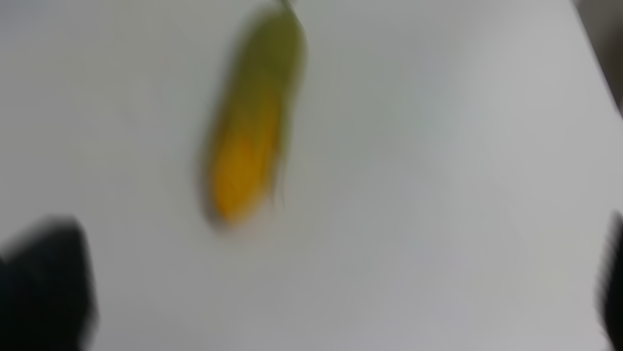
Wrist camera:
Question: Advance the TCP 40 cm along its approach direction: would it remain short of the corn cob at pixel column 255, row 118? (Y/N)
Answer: N.

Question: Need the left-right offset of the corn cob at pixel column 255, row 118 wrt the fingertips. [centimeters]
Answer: 5.5 cm left.

